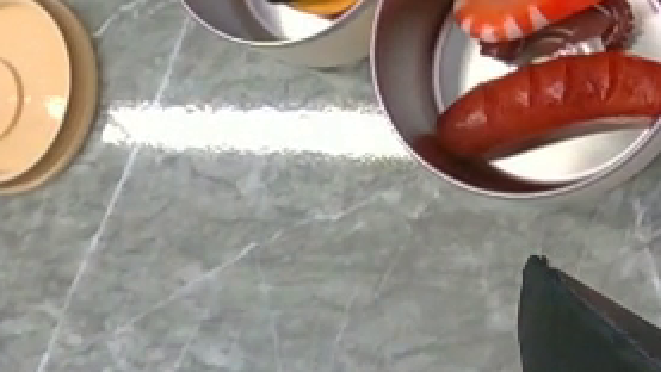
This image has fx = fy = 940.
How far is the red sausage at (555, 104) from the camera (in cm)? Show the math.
True size ≈ 2.8 cm
Endpoints: (545, 63), (562, 130)
Size in the image = √((562 − 545)² + (130 − 63)²) = 69 px
Distance from the camera = focal length × true size / size in the image = 940 × 2.8 / 69 = 38.1 cm
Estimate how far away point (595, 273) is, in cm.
38.5
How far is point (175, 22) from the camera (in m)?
0.483
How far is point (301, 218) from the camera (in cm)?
44.4
